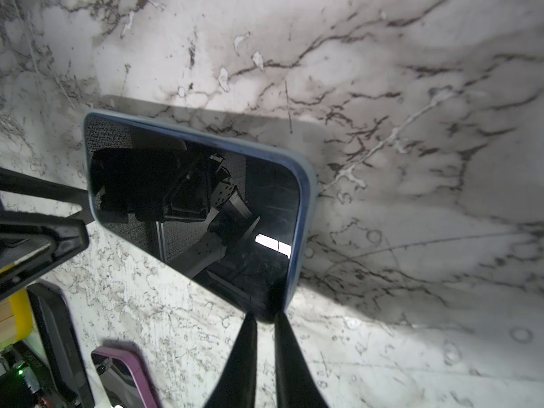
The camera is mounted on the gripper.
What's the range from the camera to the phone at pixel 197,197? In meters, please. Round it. I'd say 0.10 meters.
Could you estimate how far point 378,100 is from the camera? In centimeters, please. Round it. Approximately 8 centimeters.
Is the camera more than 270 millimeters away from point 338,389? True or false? False
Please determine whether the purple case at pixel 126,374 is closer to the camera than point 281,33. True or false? False
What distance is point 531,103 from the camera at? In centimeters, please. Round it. The depth is 7 centimeters.
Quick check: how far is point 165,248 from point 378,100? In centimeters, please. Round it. Looks like 11 centimeters.
